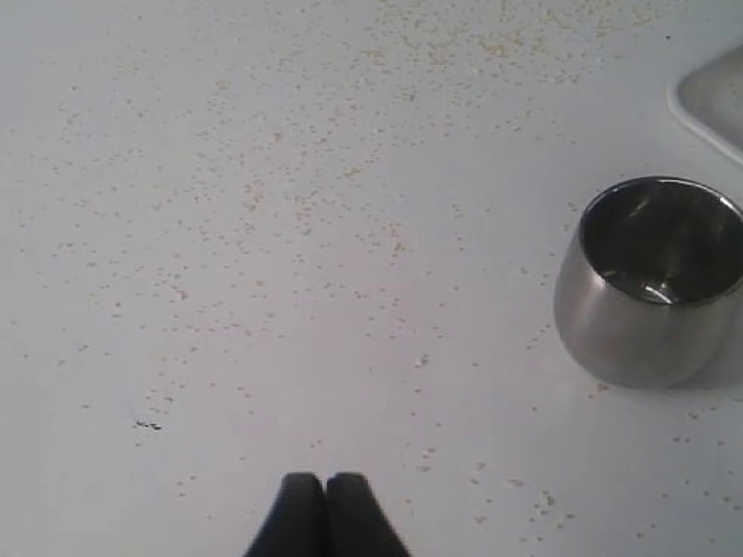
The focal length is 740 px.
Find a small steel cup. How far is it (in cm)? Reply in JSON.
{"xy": [659, 264], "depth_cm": 34.1}
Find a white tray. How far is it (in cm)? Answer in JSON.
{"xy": [736, 102], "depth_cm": 42.8}
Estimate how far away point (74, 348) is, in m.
0.404
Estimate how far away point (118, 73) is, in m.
0.529
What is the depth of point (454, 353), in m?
0.370
